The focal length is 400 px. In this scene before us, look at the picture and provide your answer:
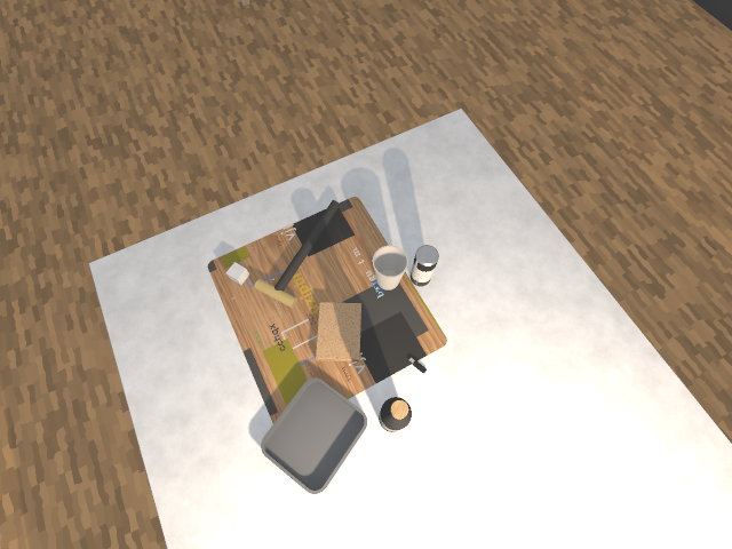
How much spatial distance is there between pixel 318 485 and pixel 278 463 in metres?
0.096

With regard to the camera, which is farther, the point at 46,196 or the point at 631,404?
the point at 46,196

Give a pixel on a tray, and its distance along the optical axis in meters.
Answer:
(313, 435), 0.884 meters

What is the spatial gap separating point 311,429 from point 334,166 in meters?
0.714

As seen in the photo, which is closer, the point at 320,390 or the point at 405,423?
the point at 405,423

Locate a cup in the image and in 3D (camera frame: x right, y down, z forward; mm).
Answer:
[389,265], at (59, -22, 1020)

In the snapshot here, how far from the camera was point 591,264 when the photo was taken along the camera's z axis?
5.857 feet

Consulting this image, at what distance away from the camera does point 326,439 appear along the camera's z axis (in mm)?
880

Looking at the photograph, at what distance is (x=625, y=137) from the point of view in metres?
2.063

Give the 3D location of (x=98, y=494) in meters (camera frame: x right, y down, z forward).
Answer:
(-0.952, 0.785, 1.438)

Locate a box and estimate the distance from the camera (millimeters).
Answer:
(339, 332), 952 millimeters

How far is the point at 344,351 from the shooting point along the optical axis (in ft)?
3.065

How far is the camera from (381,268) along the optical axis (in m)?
1.018

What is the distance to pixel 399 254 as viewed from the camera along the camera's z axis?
3.138 ft

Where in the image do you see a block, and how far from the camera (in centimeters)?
[238, 273], 99.9 centimeters

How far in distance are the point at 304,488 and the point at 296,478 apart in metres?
0.026

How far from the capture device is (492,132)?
207.9cm

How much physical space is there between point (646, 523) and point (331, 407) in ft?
2.256

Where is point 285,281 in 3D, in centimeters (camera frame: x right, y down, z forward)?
(-20.1, 1.9, 100.4)

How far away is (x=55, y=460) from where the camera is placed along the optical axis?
1481mm

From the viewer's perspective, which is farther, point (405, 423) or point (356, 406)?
point (356, 406)
